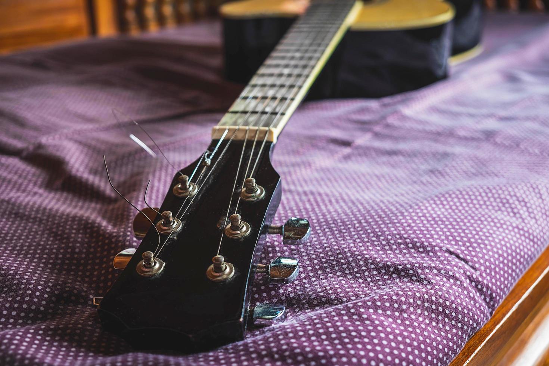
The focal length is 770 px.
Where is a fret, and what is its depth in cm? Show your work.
Position in the image: (257, 106)
Edge pixels: (230, 107), (285, 104)
Size in the image = √((285 − 230)² + (107 − 104)²) = 55 px
Physical size ≈ 4.4 cm
Distance = focal length × physical size / size in the image = 770 × 4.4 / 55 = 61.6 cm
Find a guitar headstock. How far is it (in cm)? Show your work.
Position in the image: (204, 256)
Edge pixels: (142, 346), (271, 143)
Size in the image = √((271 − 142)² + (346 − 143)²) = 241 px
Physical size ≈ 14.2 cm
Distance = focal length × physical size / size in the image = 770 × 14.2 / 241 = 45.4 cm
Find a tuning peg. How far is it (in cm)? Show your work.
Position in the image: (292, 231)
Edge pixels: (268, 232), (310, 230)
Size in the image = √((310 − 268)² + (232 − 230)²) = 42 px
Physical size ≈ 2.7 cm
Distance = focal length × physical size / size in the image = 770 × 2.7 / 42 = 49.5 cm
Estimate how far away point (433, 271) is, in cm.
50.0
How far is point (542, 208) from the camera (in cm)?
58.4
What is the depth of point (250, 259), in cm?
45.4
